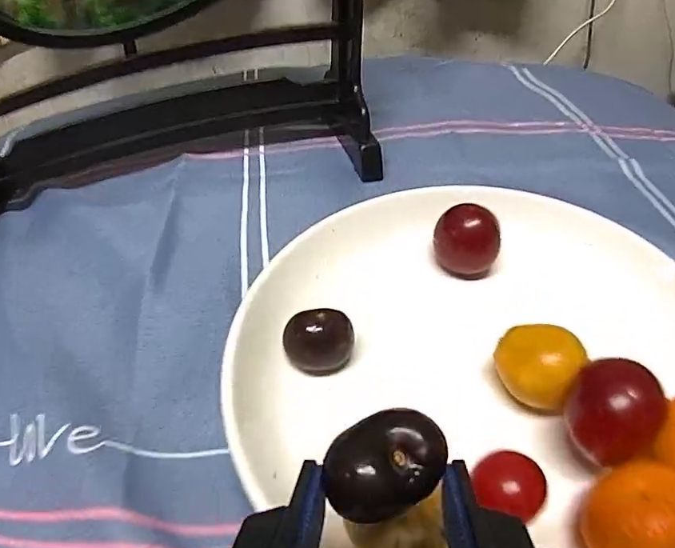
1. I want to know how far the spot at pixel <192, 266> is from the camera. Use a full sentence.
The spot at pixel <192, 266> lies at roughly 29.2 cm from the camera.
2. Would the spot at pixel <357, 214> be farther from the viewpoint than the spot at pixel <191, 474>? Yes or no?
yes
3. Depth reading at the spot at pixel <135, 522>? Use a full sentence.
The estimated depth of the spot at pixel <135, 522> from the camera is 16.2 cm.
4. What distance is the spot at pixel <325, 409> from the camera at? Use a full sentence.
The depth at the spot at pixel <325, 409> is 20.7 cm.
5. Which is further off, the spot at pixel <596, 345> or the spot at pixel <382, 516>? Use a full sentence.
Between the spot at pixel <596, 345> and the spot at pixel <382, 516>, the one lying at greater depth is the spot at pixel <596, 345>.
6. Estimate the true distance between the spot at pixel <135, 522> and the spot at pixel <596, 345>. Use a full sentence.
The segment joining the spot at pixel <135, 522> and the spot at pixel <596, 345> has a length of 23.1 cm.
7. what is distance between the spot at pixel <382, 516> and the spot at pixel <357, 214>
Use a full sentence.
Measured point to point, the spot at pixel <382, 516> and the spot at pixel <357, 214> are 18.9 cm apart.
